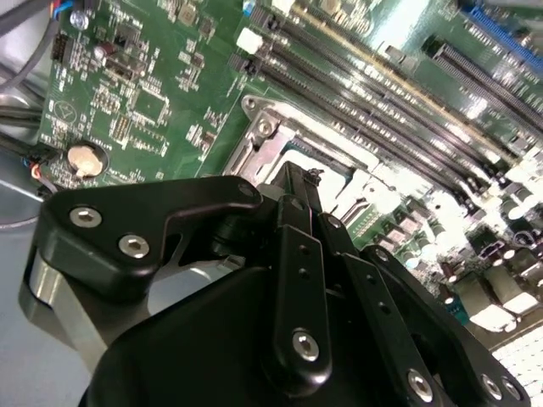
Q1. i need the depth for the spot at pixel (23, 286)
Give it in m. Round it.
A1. The camera sees the spot at pixel (23, 286) at a depth of 0.08 m.

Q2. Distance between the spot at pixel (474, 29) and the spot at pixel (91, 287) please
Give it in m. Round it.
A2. The spot at pixel (474, 29) and the spot at pixel (91, 287) sit about 0.18 m from each other.

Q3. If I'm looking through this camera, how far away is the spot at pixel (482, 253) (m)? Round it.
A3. From the viewpoint of this photo, the spot at pixel (482, 253) is 0.20 m away.

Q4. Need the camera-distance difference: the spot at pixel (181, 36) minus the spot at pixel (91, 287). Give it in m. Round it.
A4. The distance from the camera to the spot at pixel (181, 36) exceeds that to the spot at pixel (91, 287) by 0.09 m.

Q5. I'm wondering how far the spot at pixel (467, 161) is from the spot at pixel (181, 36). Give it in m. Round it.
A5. The segment joining the spot at pixel (181, 36) and the spot at pixel (467, 161) has a length of 0.16 m.

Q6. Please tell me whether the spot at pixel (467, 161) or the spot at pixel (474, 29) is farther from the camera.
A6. Seen from the camera, of the spot at pixel (467, 161) and the spot at pixel (474, 29) the further one is the spot at pixel (467, 161).

